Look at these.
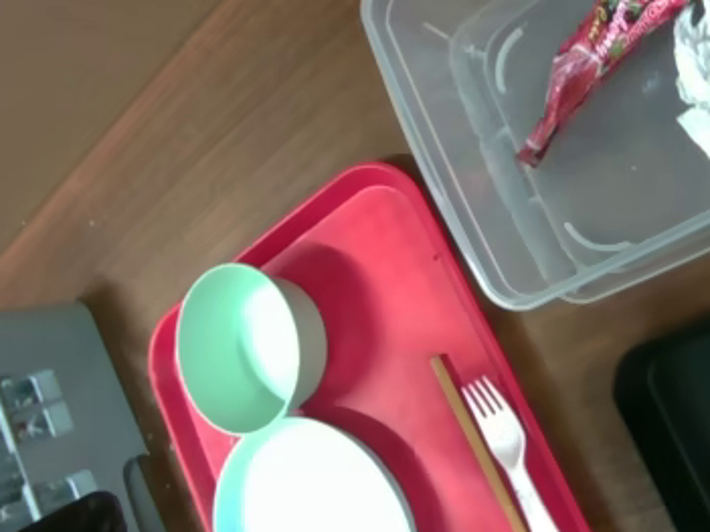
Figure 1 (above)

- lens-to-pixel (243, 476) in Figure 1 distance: 0.51 m.
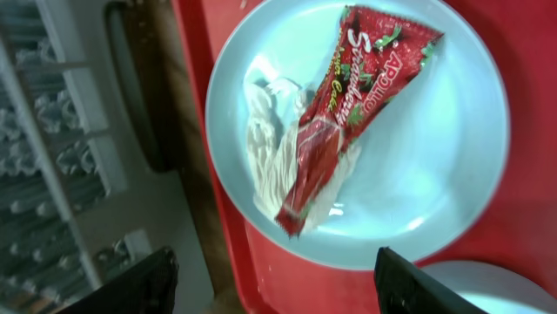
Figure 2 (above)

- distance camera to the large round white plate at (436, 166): 0.17 m.
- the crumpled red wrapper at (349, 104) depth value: 0.16 m.
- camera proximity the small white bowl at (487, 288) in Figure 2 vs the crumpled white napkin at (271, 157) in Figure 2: The small white bowl.
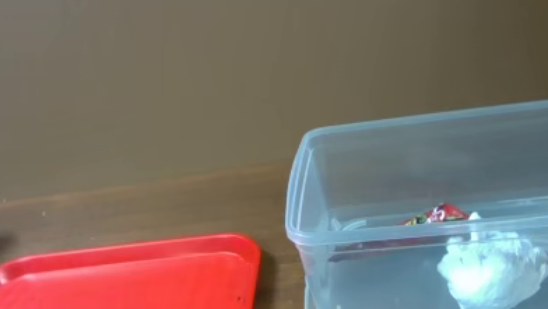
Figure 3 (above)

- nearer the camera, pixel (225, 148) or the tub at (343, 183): The tub at (343, 183).
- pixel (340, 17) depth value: 0.55 m.
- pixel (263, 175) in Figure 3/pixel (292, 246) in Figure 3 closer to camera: Pixel (292, 246) in Figure 3.
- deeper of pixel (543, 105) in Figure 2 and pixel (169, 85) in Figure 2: Pixel (169, 85) in Figure 2.
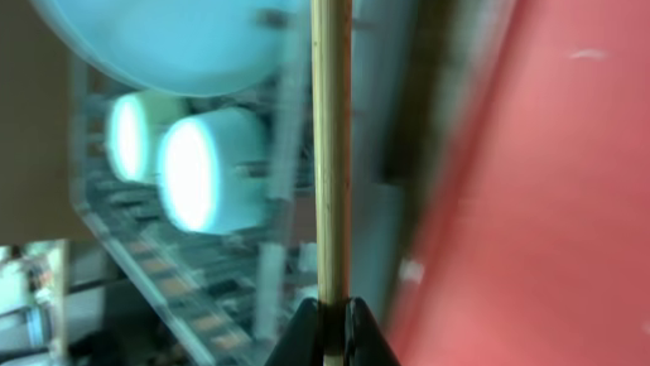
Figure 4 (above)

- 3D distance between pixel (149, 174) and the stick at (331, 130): 0.41 m.
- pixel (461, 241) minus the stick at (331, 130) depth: 0.19 m.
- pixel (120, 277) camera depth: 2.38 m.
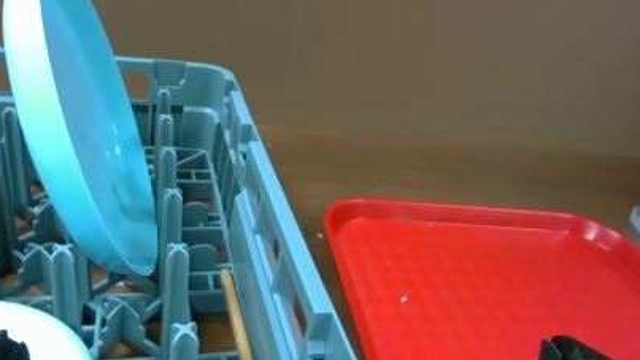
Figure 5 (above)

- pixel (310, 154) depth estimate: 0.57 m.
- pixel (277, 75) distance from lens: 0.60 m.
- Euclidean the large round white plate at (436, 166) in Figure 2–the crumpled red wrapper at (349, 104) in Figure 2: 0.07 m.
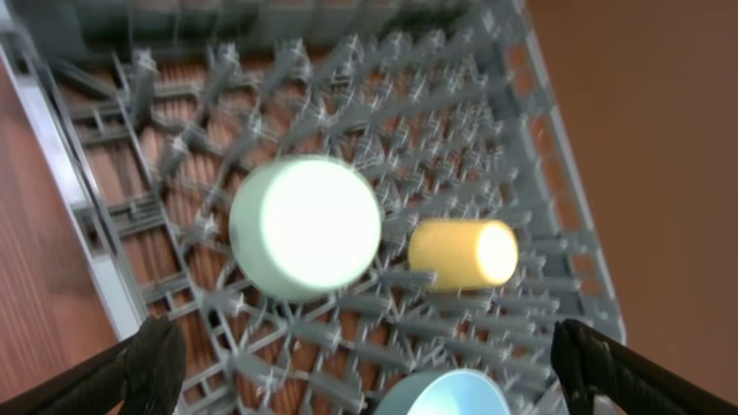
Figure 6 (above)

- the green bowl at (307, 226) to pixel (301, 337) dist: 0.13 m.
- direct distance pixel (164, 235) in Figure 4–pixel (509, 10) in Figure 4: 0.45 m.
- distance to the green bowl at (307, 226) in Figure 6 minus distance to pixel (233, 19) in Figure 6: -0.04 m.
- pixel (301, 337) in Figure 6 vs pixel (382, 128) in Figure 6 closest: Pixel (301, 337) in Figure 6.
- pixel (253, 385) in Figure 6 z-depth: 0.31 m.
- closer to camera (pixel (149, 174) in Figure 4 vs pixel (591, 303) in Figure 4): Pixel (591, 303) in Figure 4.
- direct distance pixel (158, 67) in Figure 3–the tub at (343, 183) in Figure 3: 0.30 m.
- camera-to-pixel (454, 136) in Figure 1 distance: 0.33 m.
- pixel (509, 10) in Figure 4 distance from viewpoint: 0.23 m.
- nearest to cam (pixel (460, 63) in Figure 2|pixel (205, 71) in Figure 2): Pixel (460, 63) in Figure 2.
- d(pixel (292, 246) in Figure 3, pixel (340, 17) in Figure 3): 0.29 m.
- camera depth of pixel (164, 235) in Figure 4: 0.52 m.
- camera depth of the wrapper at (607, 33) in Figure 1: 0.34 m.
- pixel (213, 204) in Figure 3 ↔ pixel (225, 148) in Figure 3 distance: 0.10 m.
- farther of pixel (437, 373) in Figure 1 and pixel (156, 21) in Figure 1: Pixel (156, 21) in Figure 1.
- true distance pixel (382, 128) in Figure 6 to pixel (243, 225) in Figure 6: 0.21 m.
